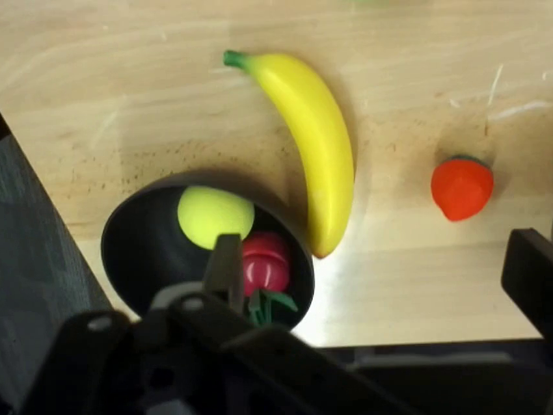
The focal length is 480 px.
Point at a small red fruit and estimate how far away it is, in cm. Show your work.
Position in the image: (462, 188)
Edge pixels: (437, 205), (488, 166)
Apparent size = √((488 − 437)² + (205 − 166)²) = 64 px
Actual size ≈ 4.4 cm
Depth = focal length × actual size ÷ apparent size = 480 × 4.4 ÷ 64 = 33.0 cm
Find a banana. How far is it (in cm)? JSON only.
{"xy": [326, 155], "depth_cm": 33.3}
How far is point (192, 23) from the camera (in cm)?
33.7
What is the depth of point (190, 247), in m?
0.422
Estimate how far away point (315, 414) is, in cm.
7.2
